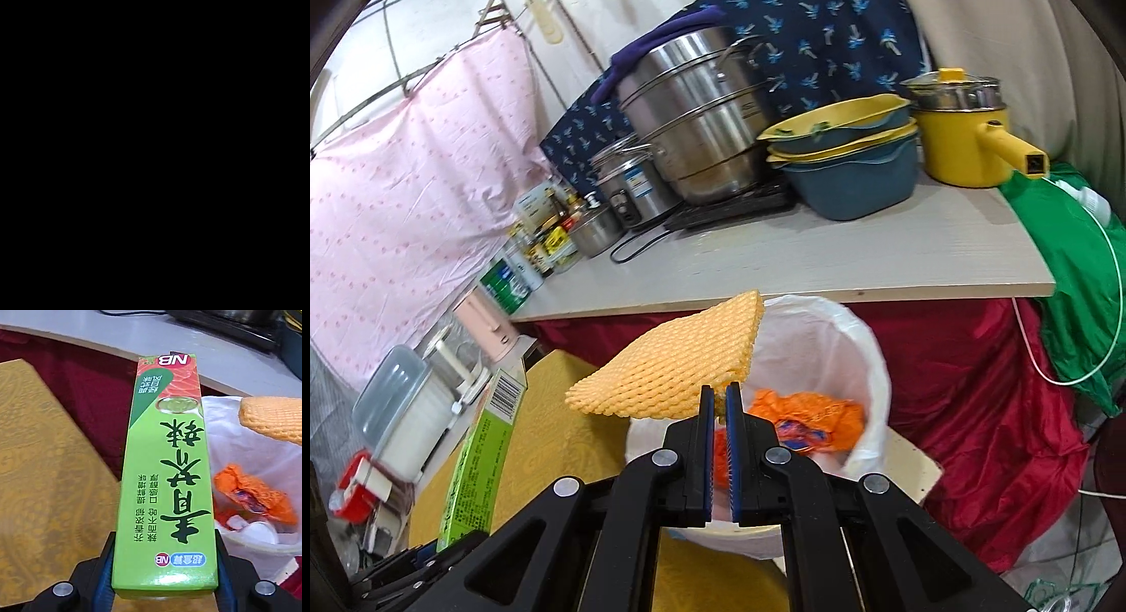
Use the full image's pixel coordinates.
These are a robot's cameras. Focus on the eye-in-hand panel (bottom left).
Query: How wide do my fingers need to spread to hold the long green carton at [166, 467]? No need to be exact.
Result: 37 mm.
Query: How distant is the long green carton at [166, 467] from the crumpled orange wrapper at [254, 498]? No need to be exact.
Result: 344 mm.
